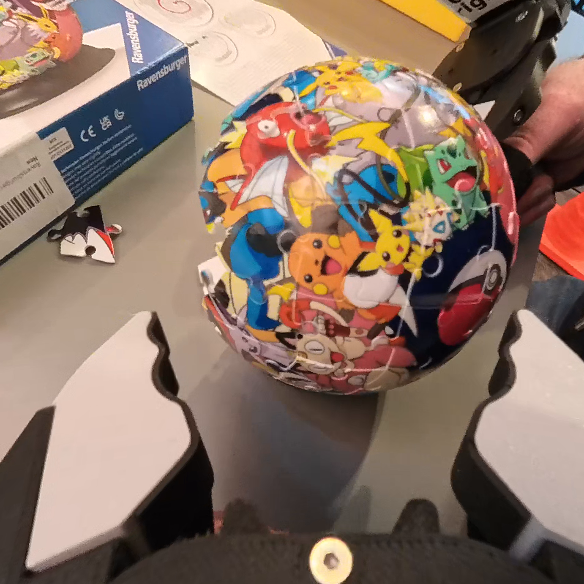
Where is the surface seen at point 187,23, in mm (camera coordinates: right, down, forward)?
(-84, -225, 331)

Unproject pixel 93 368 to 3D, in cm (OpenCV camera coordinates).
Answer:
(-5.1, 2.1, 9.6)

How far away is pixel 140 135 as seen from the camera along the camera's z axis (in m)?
0.236

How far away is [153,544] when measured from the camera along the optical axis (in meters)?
0.061

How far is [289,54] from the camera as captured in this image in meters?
0.338

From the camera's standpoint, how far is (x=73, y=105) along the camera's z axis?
0.629 feet

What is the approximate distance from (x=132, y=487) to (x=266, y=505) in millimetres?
108

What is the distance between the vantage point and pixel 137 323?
0.375 feet

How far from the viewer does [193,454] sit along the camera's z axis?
69 mm

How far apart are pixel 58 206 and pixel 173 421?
0.179m

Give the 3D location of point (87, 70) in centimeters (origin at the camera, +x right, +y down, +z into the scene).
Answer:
(-10.3, -11.2, 20.6)

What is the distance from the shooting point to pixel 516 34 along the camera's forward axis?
0.180 metres

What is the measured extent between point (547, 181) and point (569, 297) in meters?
0.141

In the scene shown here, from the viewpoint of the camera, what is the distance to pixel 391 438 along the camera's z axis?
17.1cm

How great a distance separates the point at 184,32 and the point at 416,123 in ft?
1.011

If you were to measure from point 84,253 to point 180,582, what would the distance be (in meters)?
0.191

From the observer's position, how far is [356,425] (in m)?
0.173
